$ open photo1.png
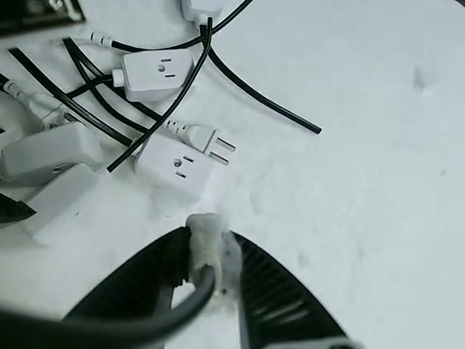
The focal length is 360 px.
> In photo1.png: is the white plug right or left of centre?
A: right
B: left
B: left
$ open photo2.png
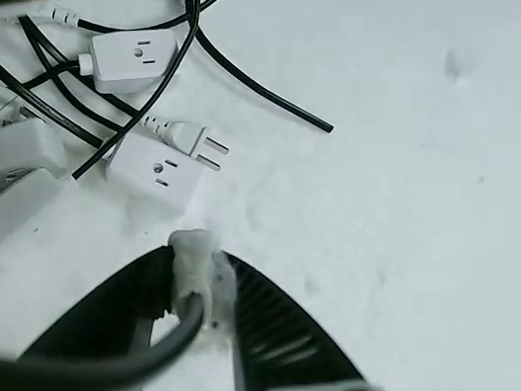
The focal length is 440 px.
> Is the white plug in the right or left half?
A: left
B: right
A: left
